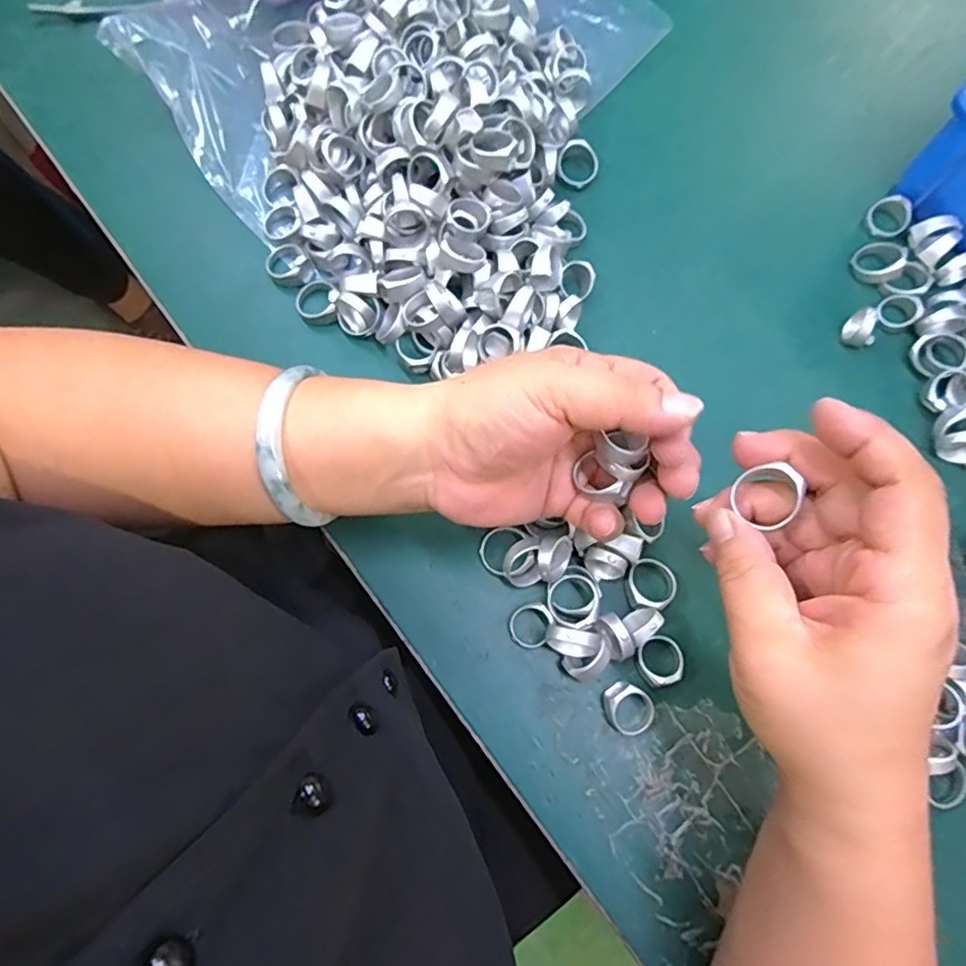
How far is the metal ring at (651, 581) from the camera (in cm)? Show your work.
Edges: (651, 558), (651, 608)
True size ≈ 2.5 cm
Size in the image = 608 - 558 = 50 px
Focal length ≈ 600 px
Distance from the camera = focal length * true size / size in the image = 600 * 2.5 / 50 = 30.0 cm
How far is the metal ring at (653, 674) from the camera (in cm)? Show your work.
Edges: (660, 634), (660, 689)
True size ≈ 2.7 cm
Size in the image = 689 - 634 = 55 px
Distance from the camera = focal length * true size / size in the image = 600 * 2.7 / 55 = 29.5 cm
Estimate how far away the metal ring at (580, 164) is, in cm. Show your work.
Edges: (577, 138), (577, 191)
True size ≈ 3.3 cm
Size in the image = 191 - 138 = 53 px
Distance from the camera = focal length * true size / size in the image = 600 * 3.3 / 53 = 37.4 cm
